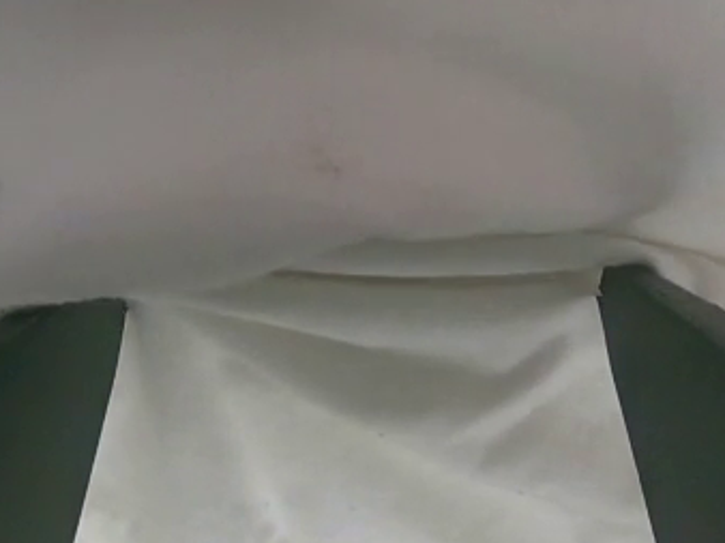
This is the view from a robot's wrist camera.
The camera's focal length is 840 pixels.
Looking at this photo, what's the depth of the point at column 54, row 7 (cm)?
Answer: Around 11.7 centimetres.
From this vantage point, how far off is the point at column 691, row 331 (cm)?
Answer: Estimated at 11.0 centimetres.
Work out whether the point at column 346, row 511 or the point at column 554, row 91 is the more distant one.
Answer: That's the point at column 346, row 511.
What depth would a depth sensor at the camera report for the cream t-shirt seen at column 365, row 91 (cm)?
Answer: I'd say 12.8 centimetres.
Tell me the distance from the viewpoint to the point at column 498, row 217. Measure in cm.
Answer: Approximately 13.9 centimetres.
